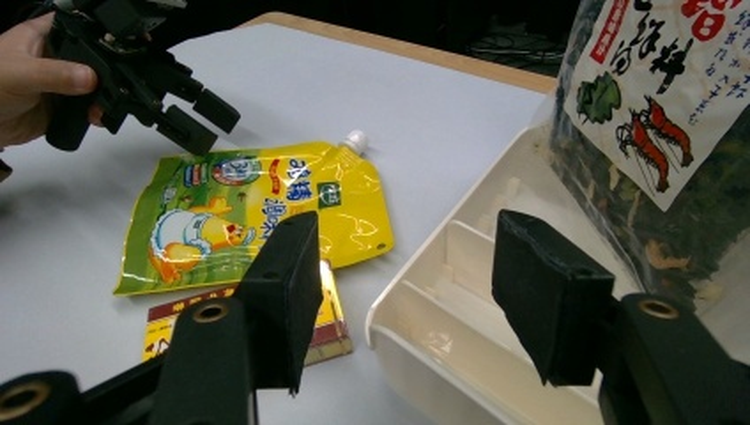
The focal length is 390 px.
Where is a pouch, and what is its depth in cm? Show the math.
Location: (248, 213)
Opposite edges: (128, 230), (382, 195)
Size in the image = sqrt((382 - 128)^2 + (230 - 195)^2) = 256 px
Actual size: about 20.0 cm
Depth = focal length * actual size / size in the image = 390 * 20.0 / 256 = 30.5 cm
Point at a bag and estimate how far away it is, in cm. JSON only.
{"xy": [671, 114], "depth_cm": 16.8}
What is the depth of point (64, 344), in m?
0.258
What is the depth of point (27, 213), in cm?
35.0
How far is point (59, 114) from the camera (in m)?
0.315
